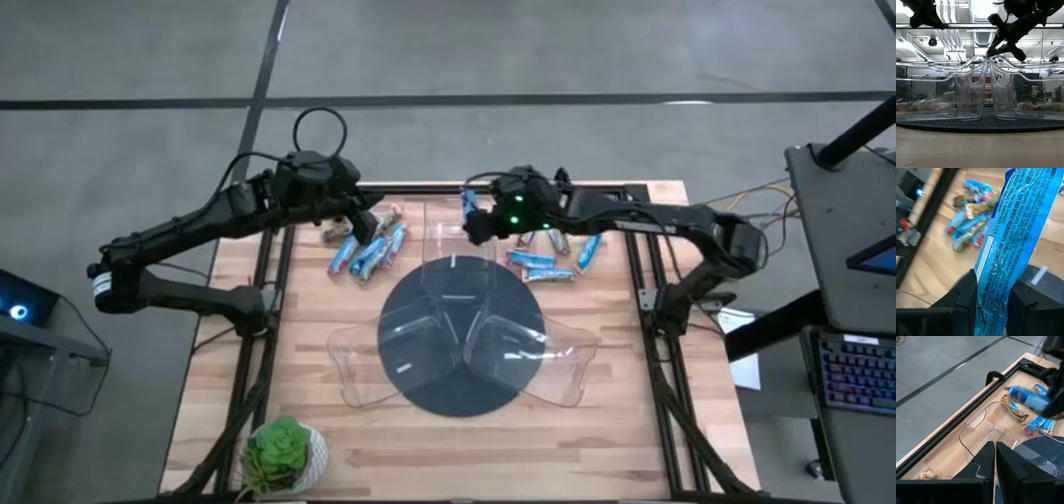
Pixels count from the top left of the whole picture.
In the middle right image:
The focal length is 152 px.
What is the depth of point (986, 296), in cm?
8.2
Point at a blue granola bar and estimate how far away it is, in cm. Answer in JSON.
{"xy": [1017, 238], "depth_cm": 7.6}
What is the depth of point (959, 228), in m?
0.399
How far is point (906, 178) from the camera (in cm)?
177.3
